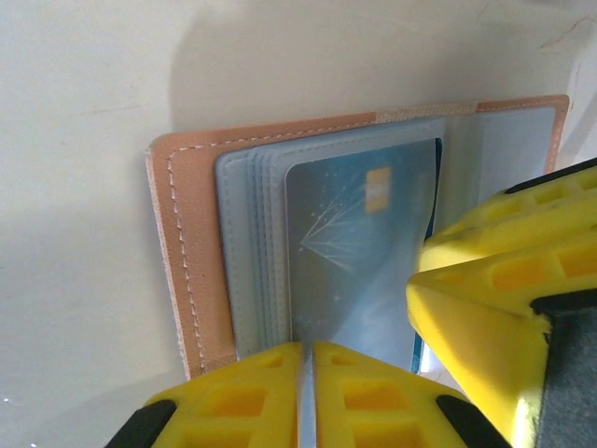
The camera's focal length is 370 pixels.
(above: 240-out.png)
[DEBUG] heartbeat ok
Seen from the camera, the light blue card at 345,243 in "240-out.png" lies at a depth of 0.090 m.
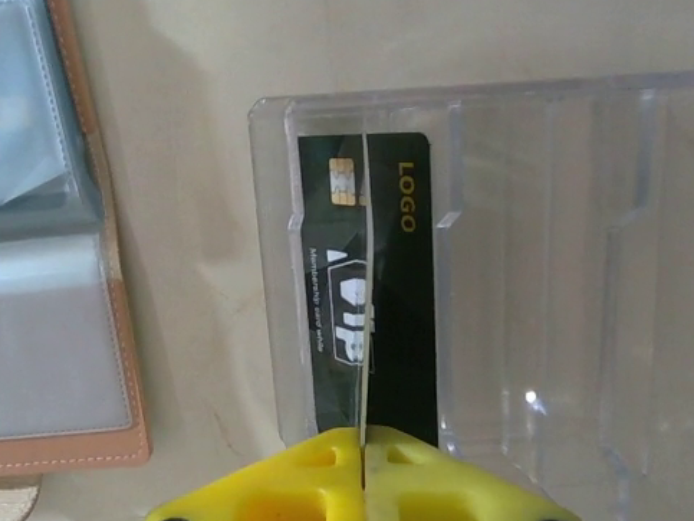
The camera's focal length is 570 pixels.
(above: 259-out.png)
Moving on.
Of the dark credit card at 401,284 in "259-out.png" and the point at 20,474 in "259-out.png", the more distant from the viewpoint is the point at 20,474 in "259-out.png".
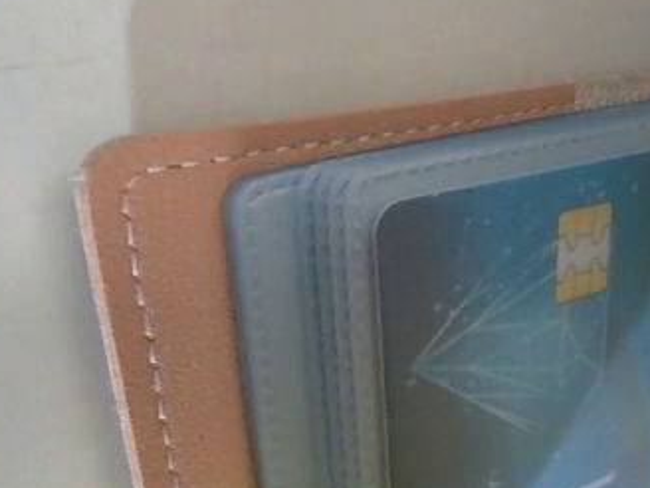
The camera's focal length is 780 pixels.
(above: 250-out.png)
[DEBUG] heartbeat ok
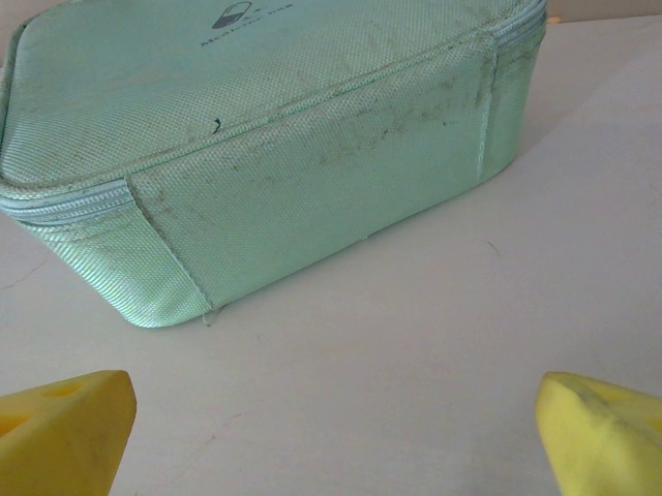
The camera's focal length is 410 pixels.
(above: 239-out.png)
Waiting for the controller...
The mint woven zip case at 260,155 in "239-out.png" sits 0.165 m from the camera.
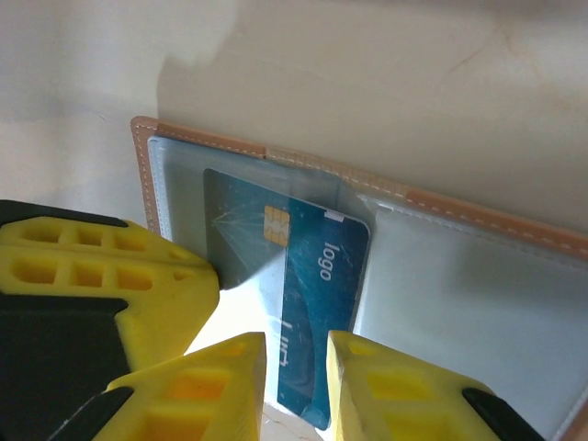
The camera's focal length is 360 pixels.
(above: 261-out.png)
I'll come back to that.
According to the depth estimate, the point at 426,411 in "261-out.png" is 0.057 m from the camera.
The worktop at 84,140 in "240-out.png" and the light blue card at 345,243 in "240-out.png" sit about 0.059 m from each other.
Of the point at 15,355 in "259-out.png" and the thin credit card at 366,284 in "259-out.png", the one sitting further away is the point at 15,355 in "259-out.png".
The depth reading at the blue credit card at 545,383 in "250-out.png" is 0.089 m.
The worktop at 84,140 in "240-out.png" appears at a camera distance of 0.065 m.
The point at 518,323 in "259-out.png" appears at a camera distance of 0.167 m.
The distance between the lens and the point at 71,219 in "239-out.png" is 0.150 m.
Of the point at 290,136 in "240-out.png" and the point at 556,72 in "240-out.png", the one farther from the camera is the point at 556,72 in "240-out.png".
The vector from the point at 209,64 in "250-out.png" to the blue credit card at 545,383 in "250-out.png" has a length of 0.051 m.
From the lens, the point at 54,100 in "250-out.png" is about 0.072 m away.
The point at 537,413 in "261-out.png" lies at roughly 0.087 m from the camera.
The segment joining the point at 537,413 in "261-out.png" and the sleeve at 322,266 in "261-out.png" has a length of 0.064 m.
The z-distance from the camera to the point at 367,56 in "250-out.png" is 0.084 m.
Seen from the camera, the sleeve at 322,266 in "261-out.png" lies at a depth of 0.107 m.
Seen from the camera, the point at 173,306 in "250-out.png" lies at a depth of 0.077 m.
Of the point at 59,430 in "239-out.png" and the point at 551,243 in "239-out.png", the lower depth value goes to the point at 59,430 in "239-out.png".
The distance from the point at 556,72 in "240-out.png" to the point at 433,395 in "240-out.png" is 0.149 m.
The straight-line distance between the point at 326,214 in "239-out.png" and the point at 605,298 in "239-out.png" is 0.131 m.
